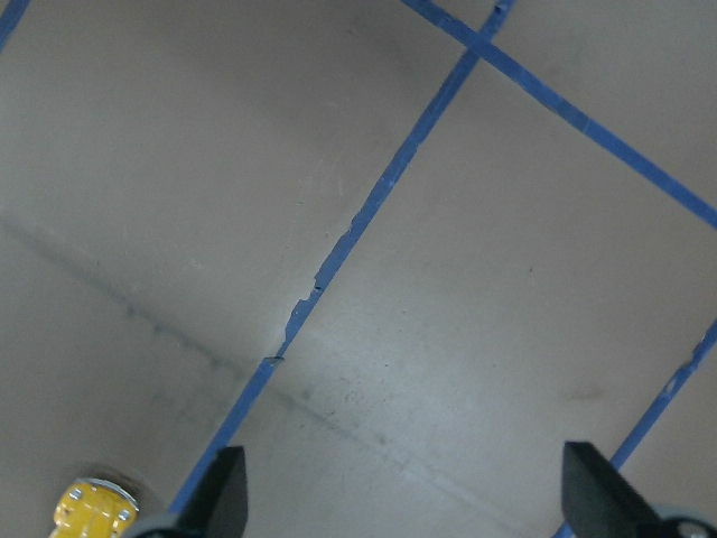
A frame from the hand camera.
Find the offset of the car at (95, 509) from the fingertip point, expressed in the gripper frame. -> I'd say 18.1 cm to the left, 11.0 cm down and 16.0 cm forward.
